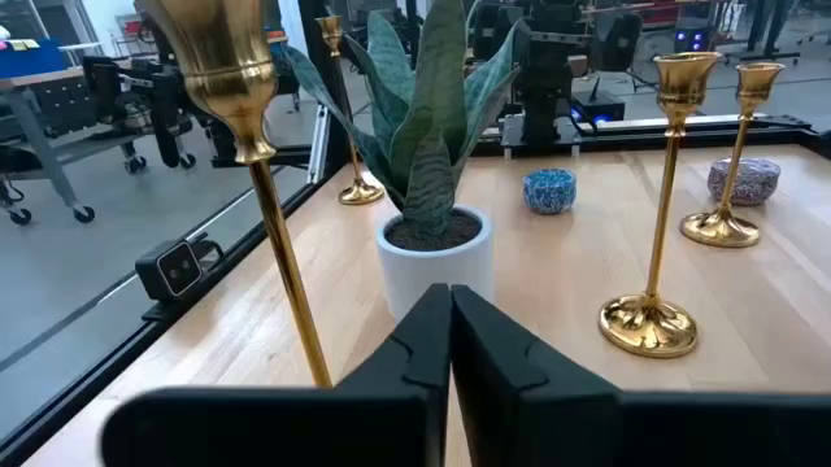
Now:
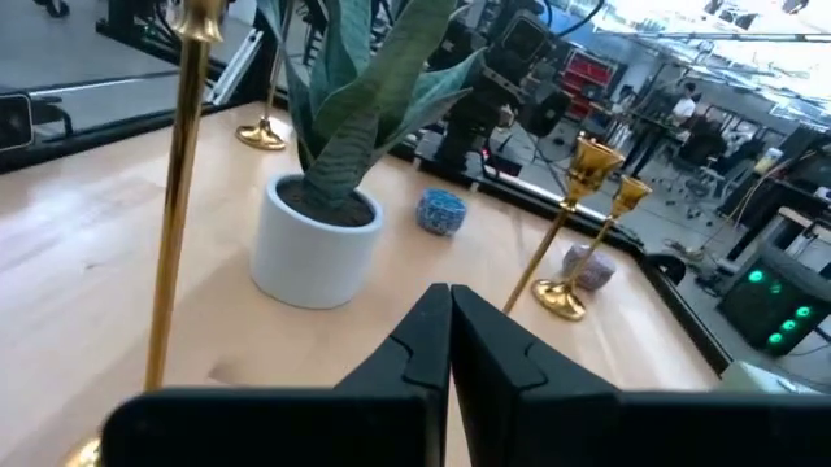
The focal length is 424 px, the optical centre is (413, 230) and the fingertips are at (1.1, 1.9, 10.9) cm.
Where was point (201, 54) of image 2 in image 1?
[264, 169]
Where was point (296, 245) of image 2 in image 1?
[420, 280]
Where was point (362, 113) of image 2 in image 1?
[428, 139]
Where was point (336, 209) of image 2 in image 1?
[443, 233]
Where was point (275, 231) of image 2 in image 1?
[398, 274]
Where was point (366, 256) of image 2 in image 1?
[488, 265]
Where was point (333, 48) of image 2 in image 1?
[380, 93]
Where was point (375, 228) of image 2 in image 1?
[487, 236]
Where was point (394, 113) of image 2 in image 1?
[456, 125]
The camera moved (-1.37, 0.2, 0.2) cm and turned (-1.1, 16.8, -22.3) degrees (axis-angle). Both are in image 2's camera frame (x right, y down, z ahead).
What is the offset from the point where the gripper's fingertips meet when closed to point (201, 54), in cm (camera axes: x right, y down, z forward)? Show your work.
In image 1: (264, 169)
Lens distortion: small
Without the rotation = (264, 169) rotated by (1.1, -16.8, 22.3) degrees = (150, 64)
Shift in x = 150 - 201 = -51 px
Pixels from centre = 150 - 413 = -263 px
Depth = (focal length × move right - pixels from centre × move ahead) / shift = (424 × (-1.37) - (-263) × 0.2) / (-51) = (-580.88 - (-52.6)) / (-51) = -528.28 / (-51) = 10.4 cm
Right of the camera = (x - centre x) × depth / focal length = (201 - 413) × 10.4 / 424 = -5.2 cm
Down from the camera = (y - centre y) × depth / focal length = (54 - 230) × 10.4 / 424 = -4.3 cm
From the fingertips = (right, down, depth) - fingertips = (-5.2, -4.3, 10.4) - (1.1, 1.9, 10.9) = (-6.3, -6.2, -0.5) cm
Would the fingertips close on that exact spot? no
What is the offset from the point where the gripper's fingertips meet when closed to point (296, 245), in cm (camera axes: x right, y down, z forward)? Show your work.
In image 1: (420, 280)
Lens distortion: small
Without the rotation = (420, 280) rotated by (1.1, -16.8, 22.3) degrees = (277, 248)
Shift in x = 277 - 296 = -19 px
Pixels from centre = 277 - 413 = -136 px
Depth = (focal length × move right - pixels from centre × move ahead) / shift = (424 × (-1.37) - (-136) × 0.2) / (-19) = (-580.88 - (-27.2)) / (-19) = -553.68 / (-19) = 29.1 cm
Right of the camera = (x - centre x) × depth / focal length = (296 - 413) × 29.1 / 424 = -8.0 cm
Down from the camera = (y - centre y) × depth / focal length = (245 - 230) × 29.1 / 424 = 1.0 cm
From the fingertips = (right, down, depth) - fingertips = (-8.0, 1.0, 29.1) - (1.1, 1.9, 10.9) = (-9.1, -0.9, 18.2) cm
Would the fingertips close on that exact spot? no
